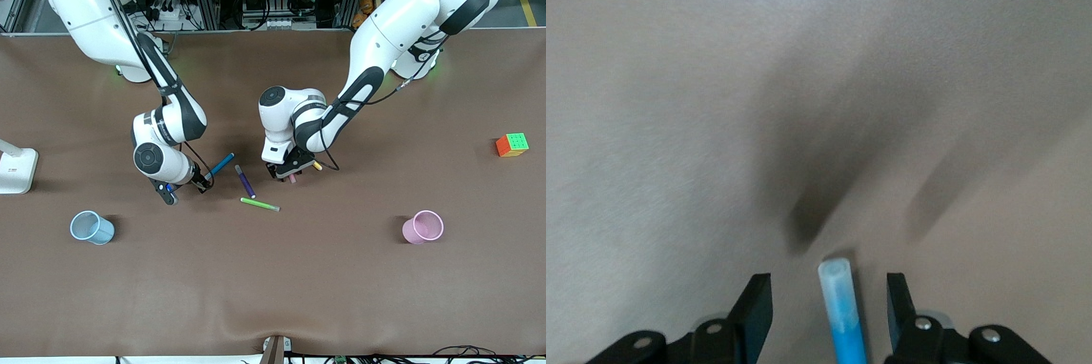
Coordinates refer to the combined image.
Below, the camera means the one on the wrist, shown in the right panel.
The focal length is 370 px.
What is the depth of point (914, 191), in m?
0.174
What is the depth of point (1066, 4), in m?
0.153
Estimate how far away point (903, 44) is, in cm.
15.1
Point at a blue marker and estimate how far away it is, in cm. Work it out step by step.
Pixel: (842, 323)
Endpoints: (829, 325), (859, 319)
Apparent size = sqrt((859 - 829)^2 + (325 - 319)^2) = 31 px
True size: about 1.5 cm
Distance = focal length * true size / apparent size = 370 * 1.5 / 31 = 17.9 cm
